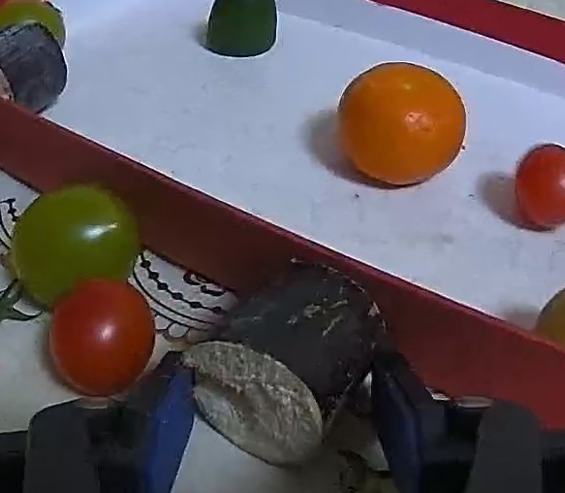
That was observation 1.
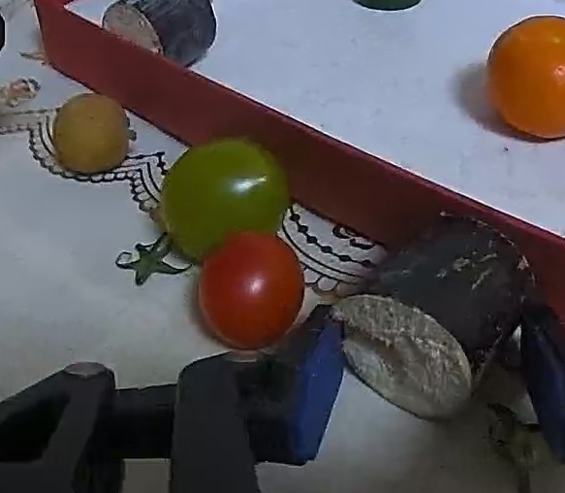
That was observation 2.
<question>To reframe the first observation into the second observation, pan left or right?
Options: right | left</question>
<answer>left</answer>
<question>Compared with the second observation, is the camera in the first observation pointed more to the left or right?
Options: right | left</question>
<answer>right</answer>
